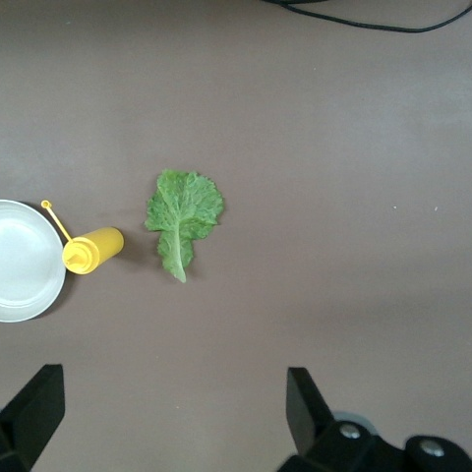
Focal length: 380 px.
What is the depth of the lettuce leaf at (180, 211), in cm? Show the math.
Physical span ≈ 13.9 cm
Edge pixels: (158, 253), (201, 175)
Apparent span = √((201 - 158)² + (253 - 175)²) = 89 px
Distance from the camera = focal length × physical span / apparent span = 380 × 13.9 / 89 = 59.3 cm
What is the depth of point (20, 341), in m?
0.643
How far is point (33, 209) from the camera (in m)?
0.593
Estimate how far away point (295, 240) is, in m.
0.609
